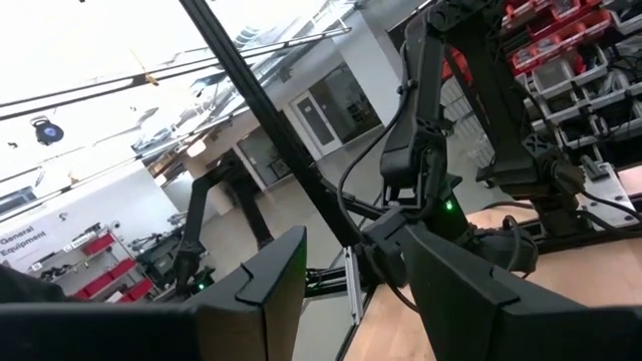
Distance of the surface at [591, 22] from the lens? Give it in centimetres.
160.2 centimetres
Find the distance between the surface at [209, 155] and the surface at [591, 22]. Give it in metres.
4.886 metres
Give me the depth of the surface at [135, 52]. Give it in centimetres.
320.4 centimetres
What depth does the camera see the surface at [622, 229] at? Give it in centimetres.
44.2 centimetres
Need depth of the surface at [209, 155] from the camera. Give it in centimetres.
528.6 centimetres
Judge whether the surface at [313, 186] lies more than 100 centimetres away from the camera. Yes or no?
no
